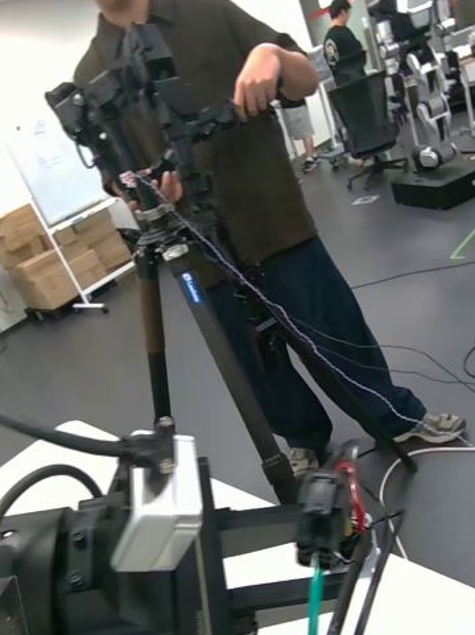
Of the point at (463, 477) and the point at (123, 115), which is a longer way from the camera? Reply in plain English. The more distant is the point at (463, 477).
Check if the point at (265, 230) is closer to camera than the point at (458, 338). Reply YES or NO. YES
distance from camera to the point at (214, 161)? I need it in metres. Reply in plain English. I'd estimate 1.21 m.
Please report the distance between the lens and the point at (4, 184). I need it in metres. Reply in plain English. Estimated at 4.69 m.
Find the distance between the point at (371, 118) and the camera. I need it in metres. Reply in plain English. The camera is 4.45 m from the point at (371, 118).
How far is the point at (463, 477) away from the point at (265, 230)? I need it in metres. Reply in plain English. Around 0.95 m, point to point.
